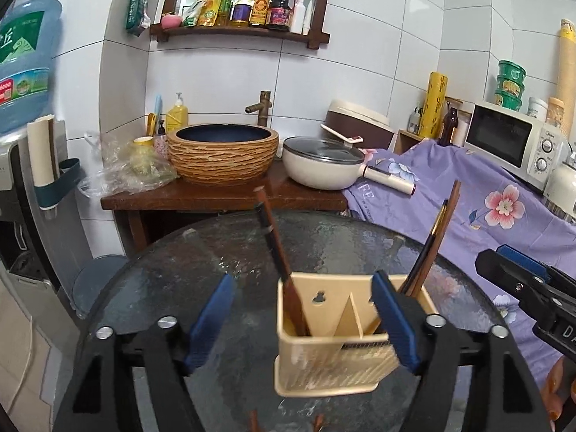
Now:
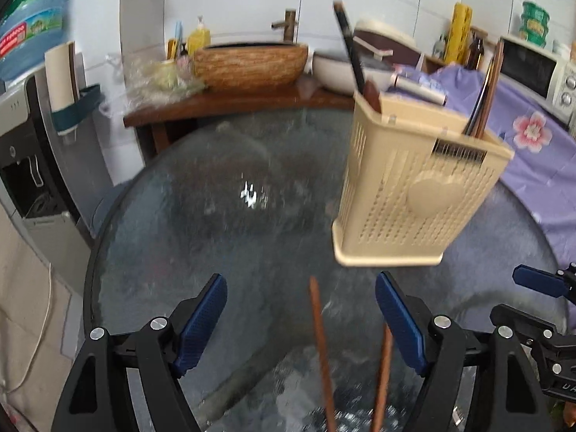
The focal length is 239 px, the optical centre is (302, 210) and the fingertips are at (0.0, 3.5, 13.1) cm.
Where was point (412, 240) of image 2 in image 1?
[341, 382]
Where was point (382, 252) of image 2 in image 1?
[316, 389]
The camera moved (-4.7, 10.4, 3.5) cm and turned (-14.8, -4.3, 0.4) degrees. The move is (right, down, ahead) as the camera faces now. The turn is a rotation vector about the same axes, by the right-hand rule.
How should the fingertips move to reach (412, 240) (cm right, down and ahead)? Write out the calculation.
Same point in image 1: (341, 382)
Lens distortion: too large to triangulate
Depth by eye ≈ 22.0 cm
Right of the camera ≈ 11.0 cm
Down from the camera ≈ 2.9 cm
From the fingertips = (right, down, depth) - fingertips = (11.0, 2.9, 22.0) - (0.0, 3.5, 13.1) = (11.0, -0.6, 8.9) cm
Between the fingers? no
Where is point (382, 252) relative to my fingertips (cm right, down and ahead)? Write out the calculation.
Same point in image 1: (316, 389)
Lens distortion: too large to triangulate
Depth by eye ≈ 23.4 cm
Right of the camera ≈ 8.2 cm
Down from the camera ≈ 4.3 cm
From the fingertips = (right, down, depth) - fingertips = (8.2, 4.3, 23.4) - (0.0, 3.5, 13.1) = (8.2, 0.8, 10.3) cm
Between the fingers? no
